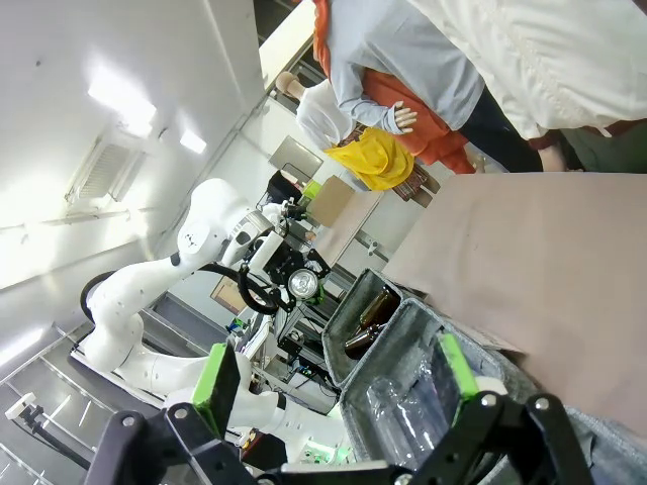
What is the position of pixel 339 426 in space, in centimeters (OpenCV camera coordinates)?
(3.9, 47.5, 90.8)

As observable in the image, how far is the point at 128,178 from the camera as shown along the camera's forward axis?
114.34 inches

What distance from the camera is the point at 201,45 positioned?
2668mm

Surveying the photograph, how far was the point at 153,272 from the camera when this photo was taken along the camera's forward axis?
0.712 m

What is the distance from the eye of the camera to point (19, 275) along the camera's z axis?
2.091m

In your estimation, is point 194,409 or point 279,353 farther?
point 279,353

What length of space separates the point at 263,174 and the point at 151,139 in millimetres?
2194

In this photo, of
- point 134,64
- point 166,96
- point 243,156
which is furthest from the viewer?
point 243,156

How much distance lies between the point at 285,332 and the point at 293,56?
163.94 inches

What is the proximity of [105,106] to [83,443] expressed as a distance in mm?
2754

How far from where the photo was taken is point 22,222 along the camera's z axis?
187.4 centimetres

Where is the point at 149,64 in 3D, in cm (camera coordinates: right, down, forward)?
(-125.9, -132.9, 220.5)

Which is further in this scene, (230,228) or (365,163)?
(365,163)

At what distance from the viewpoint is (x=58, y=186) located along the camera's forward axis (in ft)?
6.809

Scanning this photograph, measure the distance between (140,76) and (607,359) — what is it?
285.6cm

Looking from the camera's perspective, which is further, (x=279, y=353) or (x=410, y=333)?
(x=279, y=353)

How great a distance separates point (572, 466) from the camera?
2.51 inches

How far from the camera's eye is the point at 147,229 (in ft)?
13.672

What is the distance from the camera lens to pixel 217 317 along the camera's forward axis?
5054 millimetres

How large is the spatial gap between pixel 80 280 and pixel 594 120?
398.2 cm

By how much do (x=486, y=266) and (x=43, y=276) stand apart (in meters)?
3.200

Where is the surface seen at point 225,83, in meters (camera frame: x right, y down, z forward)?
(-1.073, -1.808, 3.640)

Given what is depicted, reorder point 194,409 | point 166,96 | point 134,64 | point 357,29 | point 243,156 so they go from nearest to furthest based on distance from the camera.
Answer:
point 194,409, point 357,29, point 134,64, point 166,96, point 243,156
